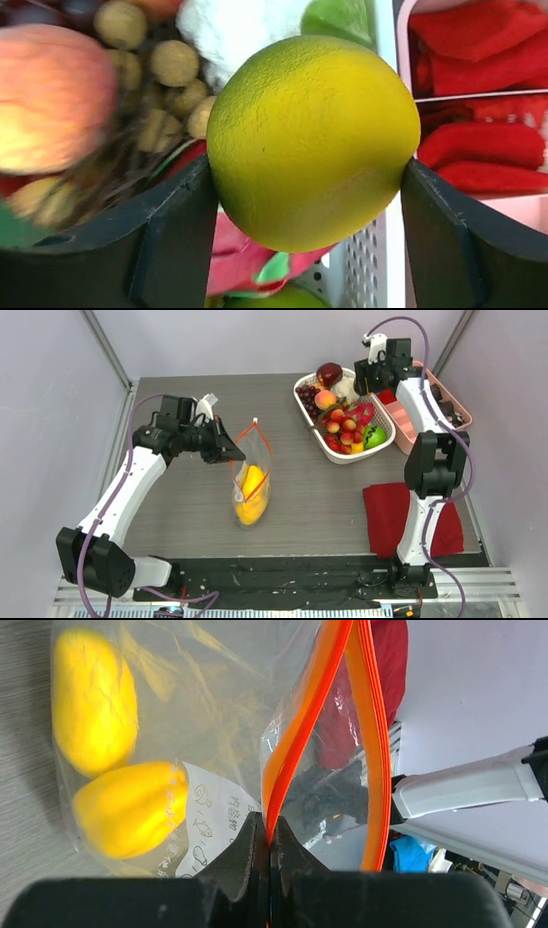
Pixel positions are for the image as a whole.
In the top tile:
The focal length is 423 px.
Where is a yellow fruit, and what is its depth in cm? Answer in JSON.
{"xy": [309, 135], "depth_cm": 11.8}
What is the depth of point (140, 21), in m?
0.213
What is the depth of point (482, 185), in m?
0.237
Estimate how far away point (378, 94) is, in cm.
12.4
